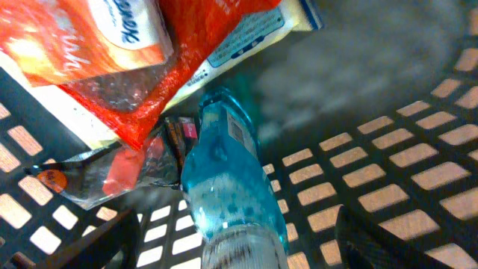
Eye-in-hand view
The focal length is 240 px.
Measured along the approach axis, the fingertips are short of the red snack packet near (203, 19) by three inches.
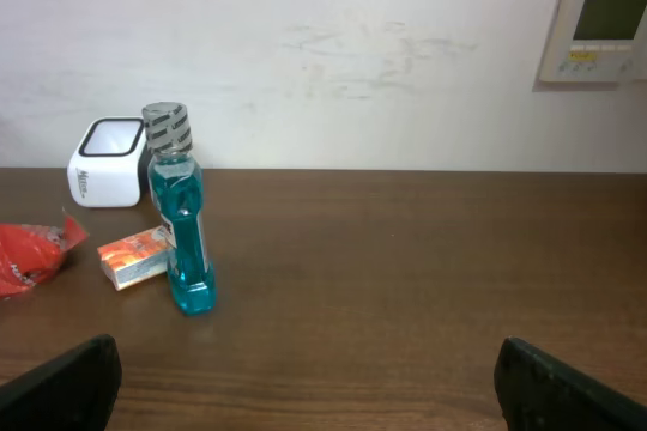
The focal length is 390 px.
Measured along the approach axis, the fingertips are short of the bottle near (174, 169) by eight inches.
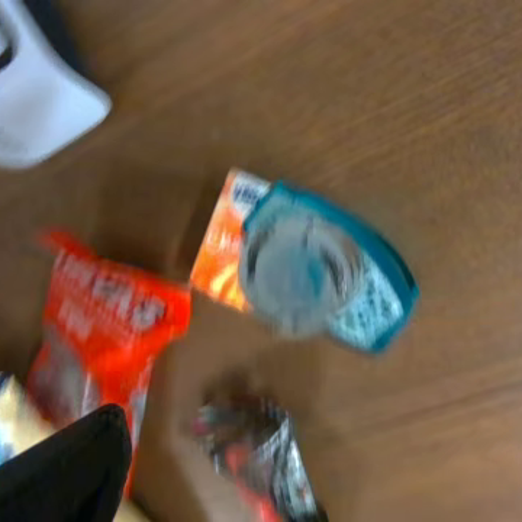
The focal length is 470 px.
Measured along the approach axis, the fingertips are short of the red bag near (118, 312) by seven inches.
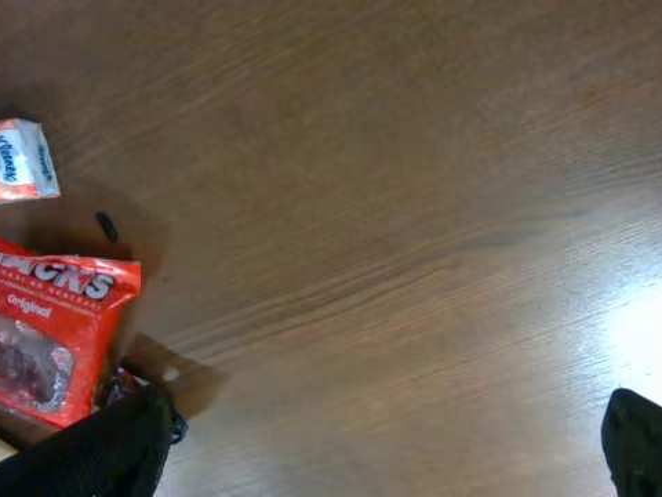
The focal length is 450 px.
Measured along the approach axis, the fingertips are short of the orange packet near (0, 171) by nine inches.
